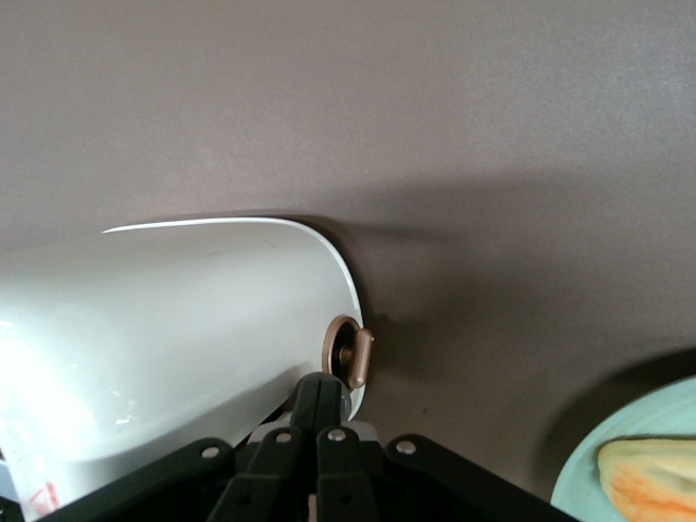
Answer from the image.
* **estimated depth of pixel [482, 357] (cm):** 22.3
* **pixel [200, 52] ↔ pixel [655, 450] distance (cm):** 31.6
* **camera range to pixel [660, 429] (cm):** 19.0
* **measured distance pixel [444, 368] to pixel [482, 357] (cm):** 2.2
